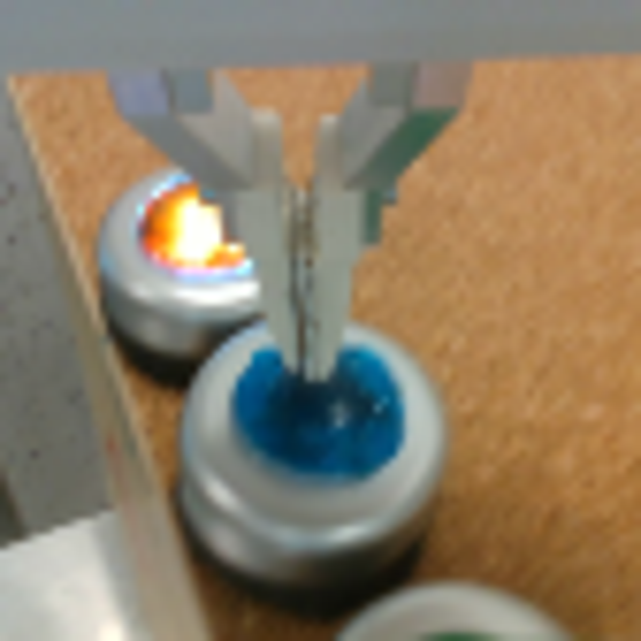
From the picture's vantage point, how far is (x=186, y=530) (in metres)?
0.21

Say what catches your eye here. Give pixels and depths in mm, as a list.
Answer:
- orange lamp (194,248): 226 mm
- blue lamp (316,423): 182 mm

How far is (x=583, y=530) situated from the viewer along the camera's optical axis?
0.22 meters

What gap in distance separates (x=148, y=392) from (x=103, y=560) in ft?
1.47

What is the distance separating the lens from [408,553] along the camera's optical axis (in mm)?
204

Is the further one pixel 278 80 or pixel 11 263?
pixel 11 263

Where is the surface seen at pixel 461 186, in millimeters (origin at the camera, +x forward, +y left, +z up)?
(315, -52, 53)

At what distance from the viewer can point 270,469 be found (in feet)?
0.59

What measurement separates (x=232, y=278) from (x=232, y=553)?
2.97 inches

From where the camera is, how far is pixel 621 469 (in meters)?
0.23

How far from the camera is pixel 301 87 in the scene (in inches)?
13.83

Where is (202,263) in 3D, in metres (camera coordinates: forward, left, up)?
(0.224, 0.035, 0.016)

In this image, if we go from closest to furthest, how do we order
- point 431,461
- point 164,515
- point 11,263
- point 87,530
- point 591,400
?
point 431,461 → point 164,515 → point 591,400 → point 87,530 → point 11,263

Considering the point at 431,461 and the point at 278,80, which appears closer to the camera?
the point at 431,461

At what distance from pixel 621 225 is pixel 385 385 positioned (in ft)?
0.51

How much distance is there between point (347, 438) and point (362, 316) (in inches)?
3.55

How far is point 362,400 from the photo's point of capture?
0.19 meters

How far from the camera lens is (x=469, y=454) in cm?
23.5
